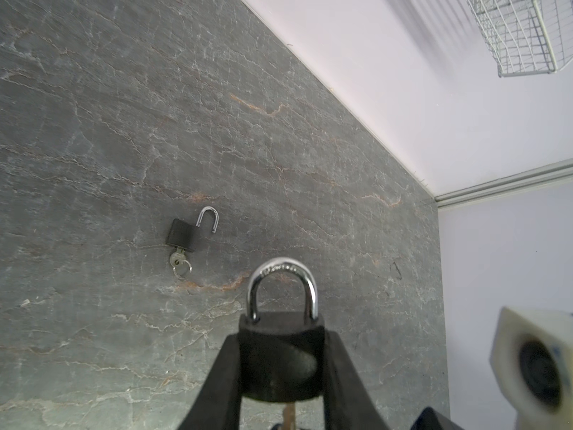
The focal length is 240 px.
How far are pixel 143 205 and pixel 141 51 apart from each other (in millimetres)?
189

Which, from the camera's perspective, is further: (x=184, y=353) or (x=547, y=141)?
(x=547, y=141)

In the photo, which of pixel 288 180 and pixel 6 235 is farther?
pixel 288 180

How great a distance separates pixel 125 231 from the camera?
24.6 centimetres

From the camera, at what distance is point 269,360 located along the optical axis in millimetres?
83

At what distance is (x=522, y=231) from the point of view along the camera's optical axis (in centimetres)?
64.1

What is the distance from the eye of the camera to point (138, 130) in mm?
274

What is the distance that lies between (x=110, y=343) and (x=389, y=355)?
18.06 inches

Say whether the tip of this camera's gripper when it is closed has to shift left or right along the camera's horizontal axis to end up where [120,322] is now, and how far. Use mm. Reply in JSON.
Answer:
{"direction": "left", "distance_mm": 155}

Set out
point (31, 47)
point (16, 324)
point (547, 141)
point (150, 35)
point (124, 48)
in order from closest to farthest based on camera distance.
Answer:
point (16, 324) → point (31, 47) → point (124, 48) → point (150, 35) → point (547, 141)

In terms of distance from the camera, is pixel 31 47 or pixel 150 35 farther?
pixel 150 35

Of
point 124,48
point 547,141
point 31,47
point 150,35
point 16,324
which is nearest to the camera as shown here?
point 16,324

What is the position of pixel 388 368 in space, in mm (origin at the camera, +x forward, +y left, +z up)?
(461, -188, -266)

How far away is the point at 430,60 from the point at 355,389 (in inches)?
23.91

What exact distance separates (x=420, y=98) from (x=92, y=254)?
66.1 cm

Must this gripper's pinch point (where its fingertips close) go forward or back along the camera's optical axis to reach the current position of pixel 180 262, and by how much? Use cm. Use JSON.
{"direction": "forward", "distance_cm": 17.3}

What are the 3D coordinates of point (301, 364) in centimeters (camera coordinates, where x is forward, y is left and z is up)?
(8.4, -0.5, -4.8)

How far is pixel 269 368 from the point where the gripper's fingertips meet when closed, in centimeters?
1.2

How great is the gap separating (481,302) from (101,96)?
0.85 m

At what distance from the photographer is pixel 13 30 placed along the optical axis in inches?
8.71

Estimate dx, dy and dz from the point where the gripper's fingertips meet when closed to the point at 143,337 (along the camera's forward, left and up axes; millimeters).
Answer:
(142, 138, -65)

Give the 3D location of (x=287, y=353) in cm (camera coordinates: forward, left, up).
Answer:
(8.3, 0.0, -4.4)

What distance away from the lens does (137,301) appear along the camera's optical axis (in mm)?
239

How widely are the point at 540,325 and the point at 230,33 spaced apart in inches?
18.88

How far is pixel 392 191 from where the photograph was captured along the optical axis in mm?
624

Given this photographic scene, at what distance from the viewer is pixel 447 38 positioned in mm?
461

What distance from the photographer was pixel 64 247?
0.21 m
